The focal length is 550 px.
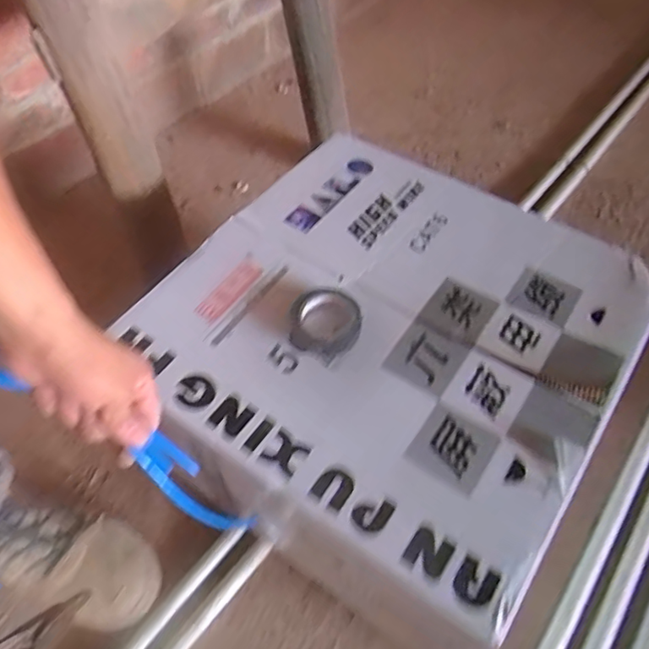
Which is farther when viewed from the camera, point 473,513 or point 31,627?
point 473,513

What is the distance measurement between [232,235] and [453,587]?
0.410 m

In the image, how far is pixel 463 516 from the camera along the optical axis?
0.438 meters

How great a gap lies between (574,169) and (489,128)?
0.215m

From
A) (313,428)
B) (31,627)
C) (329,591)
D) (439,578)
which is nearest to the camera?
(31,627)

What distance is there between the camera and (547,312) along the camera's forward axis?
1.853 ft

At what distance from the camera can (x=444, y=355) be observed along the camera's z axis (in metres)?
0.528

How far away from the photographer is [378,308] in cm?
56.6

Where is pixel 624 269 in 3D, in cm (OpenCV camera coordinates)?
(30.9, -5.6, 57.1)

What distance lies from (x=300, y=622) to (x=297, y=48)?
87.0cm

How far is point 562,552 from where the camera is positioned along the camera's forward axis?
25.47 inches

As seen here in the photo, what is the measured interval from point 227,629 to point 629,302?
1.821 feet

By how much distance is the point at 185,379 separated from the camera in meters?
0.516

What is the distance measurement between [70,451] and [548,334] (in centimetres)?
66.7

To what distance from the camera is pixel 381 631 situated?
1.954ft

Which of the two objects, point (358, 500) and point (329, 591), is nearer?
point (358, 500)

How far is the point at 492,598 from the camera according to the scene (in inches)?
15.91

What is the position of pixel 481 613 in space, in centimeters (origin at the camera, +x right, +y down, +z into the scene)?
(11.2, 20.8, 39.8)

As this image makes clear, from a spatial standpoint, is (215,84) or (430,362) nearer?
(430,362)

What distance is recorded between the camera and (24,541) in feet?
1.977

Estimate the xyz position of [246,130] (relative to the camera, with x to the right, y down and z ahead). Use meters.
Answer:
(-0.186, -0.461, 1.319)

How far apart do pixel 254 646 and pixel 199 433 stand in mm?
289

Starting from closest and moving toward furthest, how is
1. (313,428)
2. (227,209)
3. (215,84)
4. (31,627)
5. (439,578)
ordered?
(31,627), (439,578), (313,428), (227,209), (215,84)
